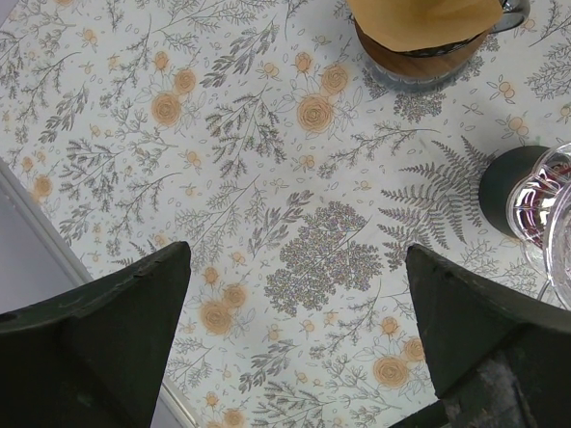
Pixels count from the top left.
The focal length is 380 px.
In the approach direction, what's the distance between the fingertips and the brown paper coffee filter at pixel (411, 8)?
17.1 cm
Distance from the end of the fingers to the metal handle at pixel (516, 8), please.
27.0 cm
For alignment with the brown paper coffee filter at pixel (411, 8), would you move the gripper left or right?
Right
